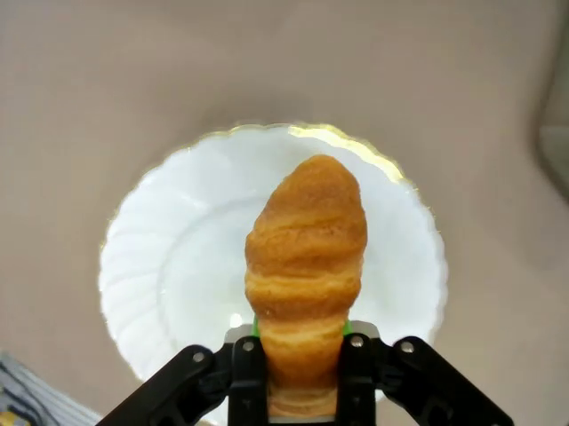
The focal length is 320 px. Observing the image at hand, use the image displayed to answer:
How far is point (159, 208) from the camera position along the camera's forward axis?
0.17m

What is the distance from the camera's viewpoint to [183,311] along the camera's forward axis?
194mm

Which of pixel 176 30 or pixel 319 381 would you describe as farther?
pixel 176 30

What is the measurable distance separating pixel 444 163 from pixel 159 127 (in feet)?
0.57

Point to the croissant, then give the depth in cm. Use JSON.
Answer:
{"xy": [304, 276], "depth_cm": 10.1}

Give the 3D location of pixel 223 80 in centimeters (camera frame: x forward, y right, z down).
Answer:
(16.4, -3.4, -7.7)

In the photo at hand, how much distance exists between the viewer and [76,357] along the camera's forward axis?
0.21m

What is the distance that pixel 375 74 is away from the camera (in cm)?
16.5

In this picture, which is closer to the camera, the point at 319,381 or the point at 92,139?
the point at 319,381

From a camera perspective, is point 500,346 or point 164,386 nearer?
point 164,386

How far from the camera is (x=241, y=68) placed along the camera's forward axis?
0.533 ft

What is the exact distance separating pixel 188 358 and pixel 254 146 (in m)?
0.11

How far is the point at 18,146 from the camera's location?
0.17 m

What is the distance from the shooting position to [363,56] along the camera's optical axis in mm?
162

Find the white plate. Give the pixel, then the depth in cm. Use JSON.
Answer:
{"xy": [170, 284], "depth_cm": 18.8}

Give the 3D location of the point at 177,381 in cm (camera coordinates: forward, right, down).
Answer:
(8.2, -3.2, 4.7)

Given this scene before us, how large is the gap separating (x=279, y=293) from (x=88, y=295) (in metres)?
0.17

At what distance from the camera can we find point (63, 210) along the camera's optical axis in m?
0.18

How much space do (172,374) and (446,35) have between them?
222mm
